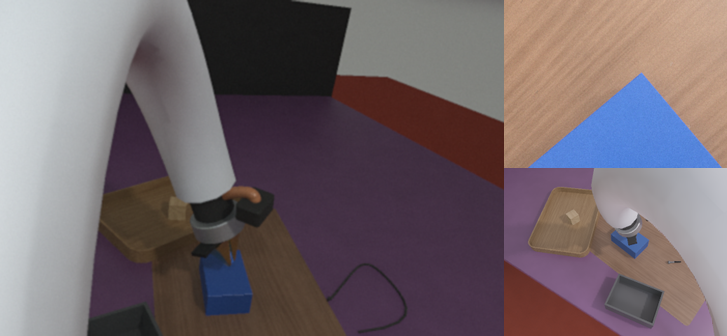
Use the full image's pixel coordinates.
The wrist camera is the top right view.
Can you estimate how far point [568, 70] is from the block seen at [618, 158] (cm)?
6.2cm
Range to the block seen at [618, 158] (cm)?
12.0cm
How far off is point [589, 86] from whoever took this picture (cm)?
15.9cm
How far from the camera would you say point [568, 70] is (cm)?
16.1cm
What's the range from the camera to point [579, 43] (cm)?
16.2cm
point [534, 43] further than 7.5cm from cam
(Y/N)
Y
